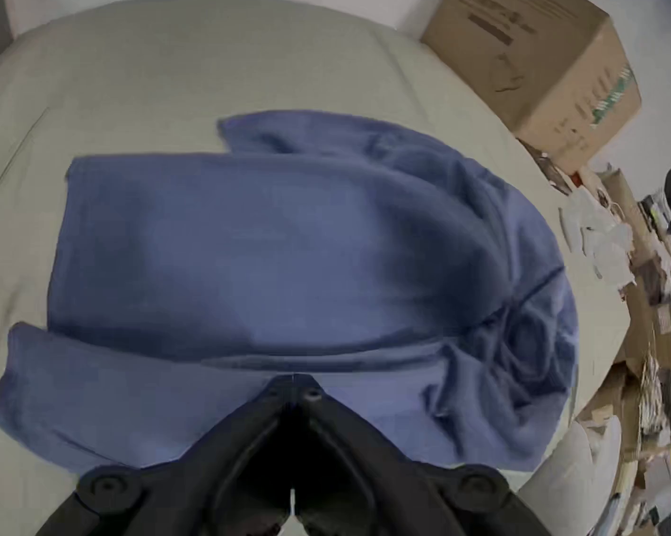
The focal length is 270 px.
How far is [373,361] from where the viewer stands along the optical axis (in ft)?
0.536

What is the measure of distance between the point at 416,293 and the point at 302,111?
19.2cm

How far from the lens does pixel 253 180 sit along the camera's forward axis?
6.63 inches

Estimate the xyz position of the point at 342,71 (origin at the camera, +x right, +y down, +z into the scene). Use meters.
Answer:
(0.021, -0.278, 0.317)

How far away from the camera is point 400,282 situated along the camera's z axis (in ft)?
0.611

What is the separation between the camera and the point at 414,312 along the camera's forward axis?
0.184m

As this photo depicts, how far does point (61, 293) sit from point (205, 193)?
116mm

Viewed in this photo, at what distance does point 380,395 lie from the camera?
0.508ft

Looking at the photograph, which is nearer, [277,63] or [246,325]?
[246,325]

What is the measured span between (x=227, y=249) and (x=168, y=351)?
7.0 centimetres

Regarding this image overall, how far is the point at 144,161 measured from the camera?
0.484 feet

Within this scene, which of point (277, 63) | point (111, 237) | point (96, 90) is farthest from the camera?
point (277, 63)

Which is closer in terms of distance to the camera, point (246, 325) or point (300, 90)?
point (246, 325)

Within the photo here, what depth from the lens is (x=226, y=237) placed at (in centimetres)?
15.1

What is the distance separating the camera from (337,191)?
0.599 ft

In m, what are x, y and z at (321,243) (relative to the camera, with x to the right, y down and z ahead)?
(-0.009, -0.016, 0.172)

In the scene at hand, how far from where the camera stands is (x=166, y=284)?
0.130 metres

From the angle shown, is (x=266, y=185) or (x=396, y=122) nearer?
(x=266, y=185)

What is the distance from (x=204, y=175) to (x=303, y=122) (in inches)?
4.21

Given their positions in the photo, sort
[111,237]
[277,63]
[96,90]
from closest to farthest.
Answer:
[111,237] < [96,90] < [277,63]

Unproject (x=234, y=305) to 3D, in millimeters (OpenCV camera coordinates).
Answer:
(-56, 21, 142)

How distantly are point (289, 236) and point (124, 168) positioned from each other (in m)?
0.130
